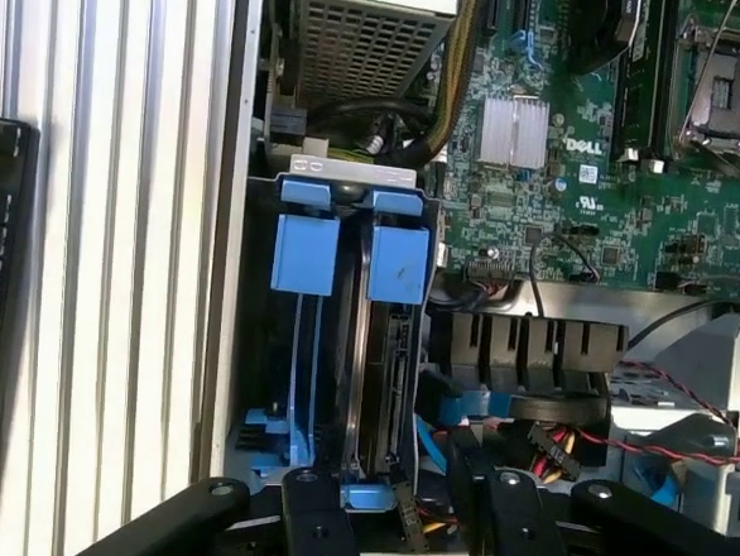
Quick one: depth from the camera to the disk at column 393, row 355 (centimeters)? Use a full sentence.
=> The distance between the lens and the disk at column 393, row 355 is 18.6 cm.
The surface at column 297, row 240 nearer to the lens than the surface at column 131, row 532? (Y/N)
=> N
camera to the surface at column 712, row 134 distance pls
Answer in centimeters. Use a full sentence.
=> As far as I can tell, the surface at column 712, row 134 is 35.2 cm from the camera.
